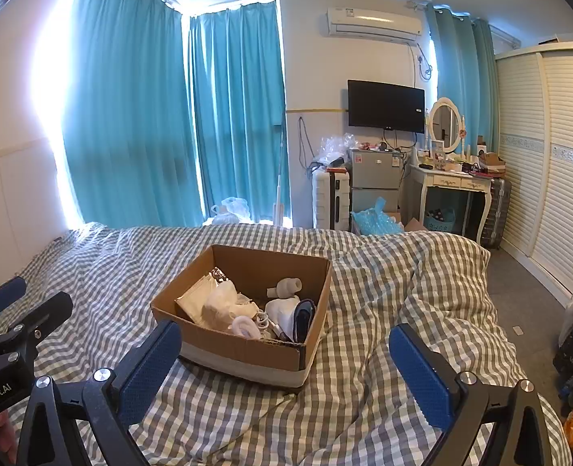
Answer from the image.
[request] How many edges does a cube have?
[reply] A cube has 12 edges.
[request] How far apart are the gray-checked duvet at (x=388, y=302) and the point at (x=157, y=54) in real space, point to point?
[reply] about 7.5 feet
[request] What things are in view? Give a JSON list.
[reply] ["bed", "checked bedding", "box of items", "curtains", "air conditioner", "TV", "oval mirror", "dressing table", "suitcase", "plastic bags", "louvred doors", "robot grippers"]
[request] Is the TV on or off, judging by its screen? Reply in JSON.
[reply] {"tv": "off"}
[request] How far does the gray-checked duvet at (x=388, y=302) lie from the point of view of this shot?
[reply] about 1.3 feet
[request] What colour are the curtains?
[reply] The curtains are teal blue.
